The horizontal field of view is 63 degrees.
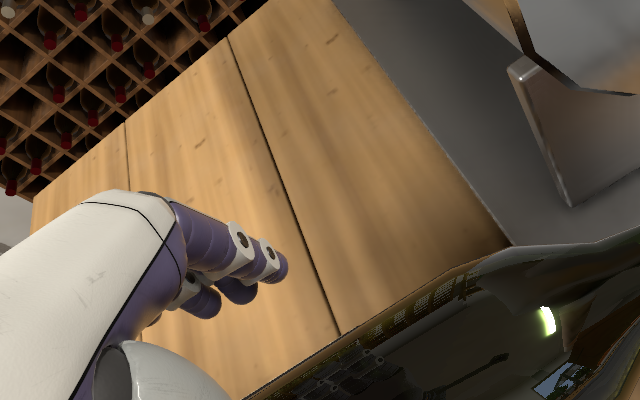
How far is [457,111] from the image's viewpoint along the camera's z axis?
0.30 m

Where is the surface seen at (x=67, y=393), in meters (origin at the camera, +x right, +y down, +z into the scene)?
(-0.038, 0.029, 0.078)

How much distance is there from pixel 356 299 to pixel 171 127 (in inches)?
11.04

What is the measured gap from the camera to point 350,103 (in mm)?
364

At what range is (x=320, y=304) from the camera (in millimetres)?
295

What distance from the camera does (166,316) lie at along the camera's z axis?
0.36 meters

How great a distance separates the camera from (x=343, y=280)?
0.967 ft

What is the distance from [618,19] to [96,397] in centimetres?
13.7

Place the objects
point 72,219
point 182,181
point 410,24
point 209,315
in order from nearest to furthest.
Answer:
point 72,219 < point 209,315 < point 410,24 < point 182,181

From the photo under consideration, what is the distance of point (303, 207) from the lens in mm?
340

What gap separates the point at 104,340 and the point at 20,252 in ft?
0.09

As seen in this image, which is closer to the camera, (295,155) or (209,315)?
(209,315)

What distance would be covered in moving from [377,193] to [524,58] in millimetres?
149

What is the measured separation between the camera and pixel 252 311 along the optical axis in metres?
0.32

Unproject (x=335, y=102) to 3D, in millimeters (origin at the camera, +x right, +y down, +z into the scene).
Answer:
(11, -70, 373)

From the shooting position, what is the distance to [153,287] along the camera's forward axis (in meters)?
0.11

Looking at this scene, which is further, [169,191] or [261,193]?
[169,191]

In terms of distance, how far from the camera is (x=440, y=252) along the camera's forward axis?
0.27 meters

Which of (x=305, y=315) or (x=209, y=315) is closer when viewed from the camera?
(x=209, y=315)

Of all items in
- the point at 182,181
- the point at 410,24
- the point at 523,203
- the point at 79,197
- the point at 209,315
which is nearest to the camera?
the point at 209,315

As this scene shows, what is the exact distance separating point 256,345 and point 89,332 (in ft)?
0.74

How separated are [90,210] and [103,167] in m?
0.43

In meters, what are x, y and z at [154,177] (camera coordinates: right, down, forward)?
(-0.144, -0.020, 0.456)
